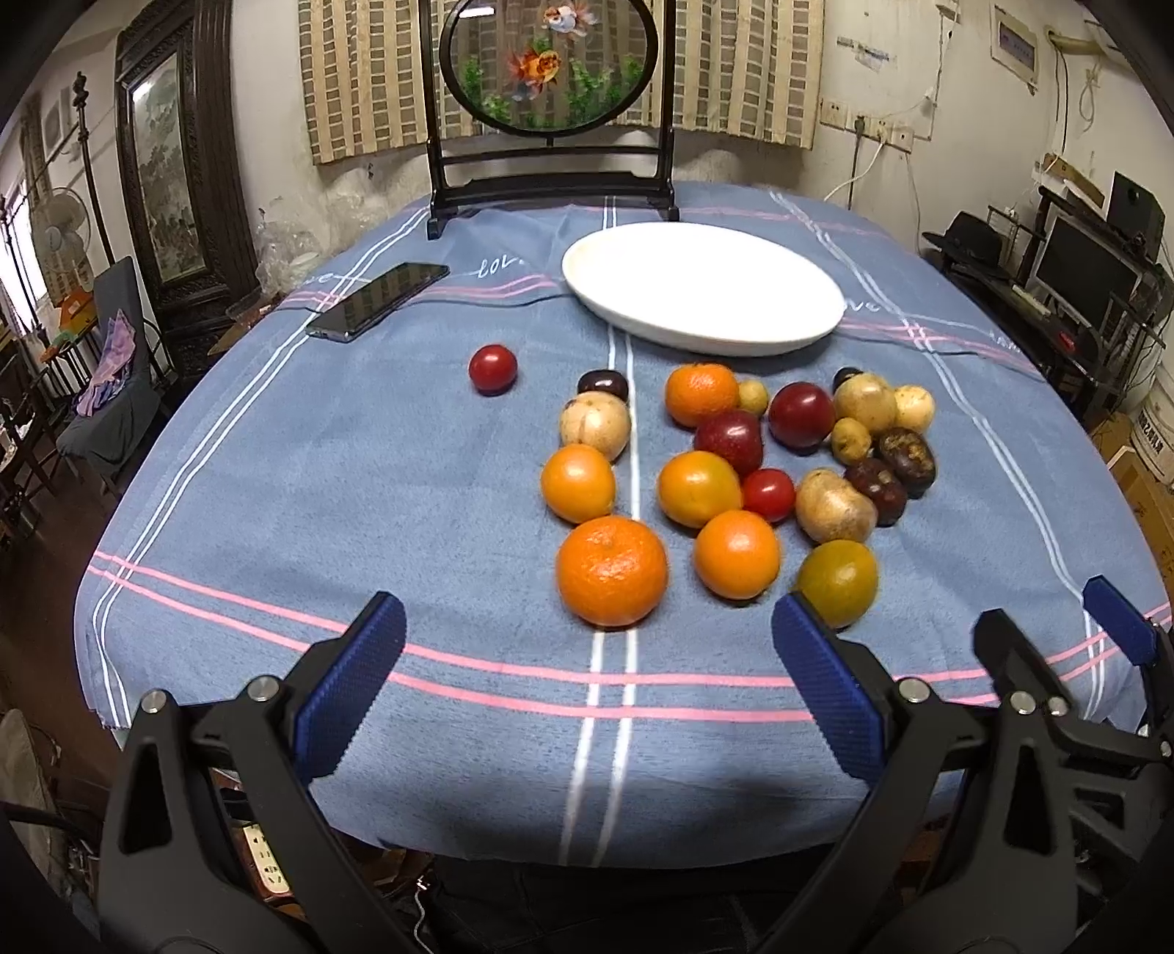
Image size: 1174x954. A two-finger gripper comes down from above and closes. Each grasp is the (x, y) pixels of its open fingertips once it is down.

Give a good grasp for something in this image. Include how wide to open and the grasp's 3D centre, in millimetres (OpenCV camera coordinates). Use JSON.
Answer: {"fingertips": [[533, 580], [688, 588]], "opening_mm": 66, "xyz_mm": [10, 51, 187]}

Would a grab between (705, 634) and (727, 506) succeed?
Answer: Yes

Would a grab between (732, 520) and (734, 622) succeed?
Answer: Yes

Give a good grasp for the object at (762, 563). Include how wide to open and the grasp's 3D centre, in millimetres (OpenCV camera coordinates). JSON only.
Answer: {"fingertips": [[711, 642], [740, 504]], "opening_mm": 76, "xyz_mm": [64, 45, 192]}

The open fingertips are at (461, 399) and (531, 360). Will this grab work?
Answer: Yes

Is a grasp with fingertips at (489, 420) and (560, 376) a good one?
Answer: No

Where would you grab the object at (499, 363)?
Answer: [[445, 391], [543, 363]]

